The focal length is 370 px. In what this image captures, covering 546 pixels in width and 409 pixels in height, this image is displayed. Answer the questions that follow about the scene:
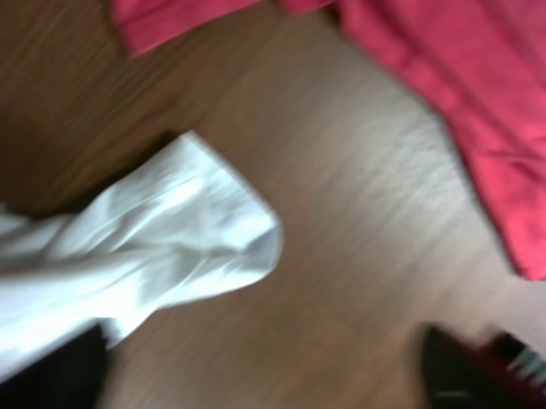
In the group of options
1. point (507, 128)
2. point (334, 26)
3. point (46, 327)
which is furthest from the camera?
point (507, 128)

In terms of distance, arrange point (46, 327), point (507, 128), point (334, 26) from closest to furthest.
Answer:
point (46, 327), point (334, 26), point (507, 128)

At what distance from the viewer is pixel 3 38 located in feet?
0.56

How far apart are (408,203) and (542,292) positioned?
0.16 metres

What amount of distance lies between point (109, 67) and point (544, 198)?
0.966 ft

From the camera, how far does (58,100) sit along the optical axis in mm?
183

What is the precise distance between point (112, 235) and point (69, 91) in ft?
0.25

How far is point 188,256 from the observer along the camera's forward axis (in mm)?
208

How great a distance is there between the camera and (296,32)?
0.668 feet

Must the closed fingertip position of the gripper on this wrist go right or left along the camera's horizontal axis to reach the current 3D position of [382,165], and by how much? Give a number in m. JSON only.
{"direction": "right", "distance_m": 0.073}

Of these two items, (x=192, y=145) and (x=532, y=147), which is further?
(x=532, y=147)

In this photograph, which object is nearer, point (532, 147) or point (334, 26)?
point (334, 26)

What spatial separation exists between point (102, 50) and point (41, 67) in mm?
31

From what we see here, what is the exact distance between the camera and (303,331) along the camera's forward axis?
0.850 ft

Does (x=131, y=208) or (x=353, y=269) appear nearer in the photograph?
(x=131, y=208)

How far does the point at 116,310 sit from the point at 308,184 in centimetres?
13.1

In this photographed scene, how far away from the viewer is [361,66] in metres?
0.22

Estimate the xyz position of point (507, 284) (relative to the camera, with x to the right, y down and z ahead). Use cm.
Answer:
(18.8, 6.4, 29.7)

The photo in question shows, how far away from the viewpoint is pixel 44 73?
17.9 cm

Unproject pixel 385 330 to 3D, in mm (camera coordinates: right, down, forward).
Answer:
(84, 94, 278)

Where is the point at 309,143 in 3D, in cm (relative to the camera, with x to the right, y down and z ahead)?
(2.2, -3.7, 22.3)

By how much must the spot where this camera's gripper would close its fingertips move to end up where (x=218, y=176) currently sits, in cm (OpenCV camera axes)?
(-2.8, -5.0, 11.1)

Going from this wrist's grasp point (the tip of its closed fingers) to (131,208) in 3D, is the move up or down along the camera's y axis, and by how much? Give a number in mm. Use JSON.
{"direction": "up", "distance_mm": 32}

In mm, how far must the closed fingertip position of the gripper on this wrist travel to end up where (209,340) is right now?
162

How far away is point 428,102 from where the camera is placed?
0.23 m

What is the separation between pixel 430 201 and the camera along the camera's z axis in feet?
0.84

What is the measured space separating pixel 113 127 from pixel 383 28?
15.9cm
